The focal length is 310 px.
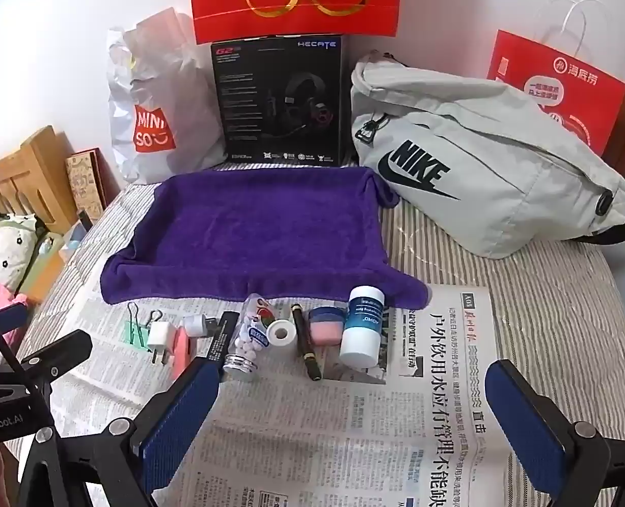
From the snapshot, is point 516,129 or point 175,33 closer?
point 516,129

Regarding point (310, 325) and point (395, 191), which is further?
point (395, 191)

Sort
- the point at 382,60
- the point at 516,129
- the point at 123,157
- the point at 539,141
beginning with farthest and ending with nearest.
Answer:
the point at 123,157 > the point at 382,60 > the point at 516,129 > the point at 539,141

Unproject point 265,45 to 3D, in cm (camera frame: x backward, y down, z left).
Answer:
(-39.6, -31.4, 8.1)

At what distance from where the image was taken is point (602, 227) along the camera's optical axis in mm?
277

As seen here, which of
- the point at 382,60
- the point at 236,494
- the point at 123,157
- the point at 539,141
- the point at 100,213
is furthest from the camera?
the point at 100,213

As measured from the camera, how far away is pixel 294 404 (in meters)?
0.26

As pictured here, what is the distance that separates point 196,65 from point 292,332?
0.47 meters

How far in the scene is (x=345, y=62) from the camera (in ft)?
1.36

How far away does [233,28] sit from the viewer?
15.00 inches

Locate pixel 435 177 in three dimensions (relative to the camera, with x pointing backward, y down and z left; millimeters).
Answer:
(-369, -99, -153)

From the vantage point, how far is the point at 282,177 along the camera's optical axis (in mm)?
475

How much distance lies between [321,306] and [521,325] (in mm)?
233

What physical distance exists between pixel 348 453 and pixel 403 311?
0.16 metres

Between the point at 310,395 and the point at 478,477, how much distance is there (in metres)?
0.17

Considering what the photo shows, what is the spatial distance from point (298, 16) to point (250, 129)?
21.7 cm

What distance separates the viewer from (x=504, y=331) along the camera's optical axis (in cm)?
29.2

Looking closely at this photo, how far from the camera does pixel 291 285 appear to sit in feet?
1.10

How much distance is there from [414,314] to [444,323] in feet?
0.11

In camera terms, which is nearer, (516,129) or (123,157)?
(516,129)

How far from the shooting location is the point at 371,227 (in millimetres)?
372

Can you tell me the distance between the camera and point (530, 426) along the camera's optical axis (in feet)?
0.21

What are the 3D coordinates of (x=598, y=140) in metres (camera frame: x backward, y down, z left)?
(-0.344, -0.210, -0.480)
